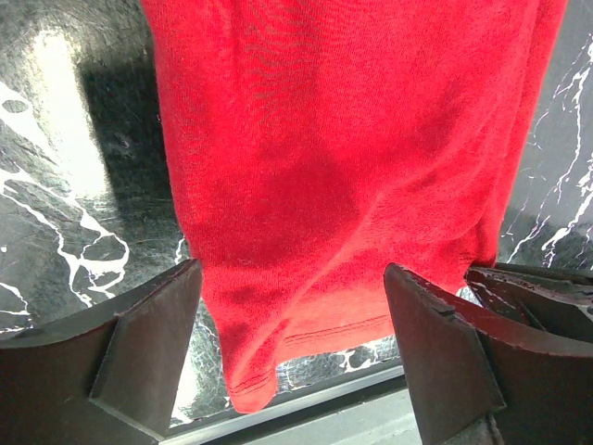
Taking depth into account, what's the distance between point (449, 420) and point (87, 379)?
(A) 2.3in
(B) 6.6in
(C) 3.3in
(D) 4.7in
C
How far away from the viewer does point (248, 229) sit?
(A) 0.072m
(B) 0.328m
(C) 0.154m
C
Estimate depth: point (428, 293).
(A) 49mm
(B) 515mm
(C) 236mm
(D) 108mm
D
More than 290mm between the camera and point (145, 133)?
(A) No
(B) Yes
A
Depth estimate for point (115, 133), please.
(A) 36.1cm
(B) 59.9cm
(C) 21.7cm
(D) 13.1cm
D
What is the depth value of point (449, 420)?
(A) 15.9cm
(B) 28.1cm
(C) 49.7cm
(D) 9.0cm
D
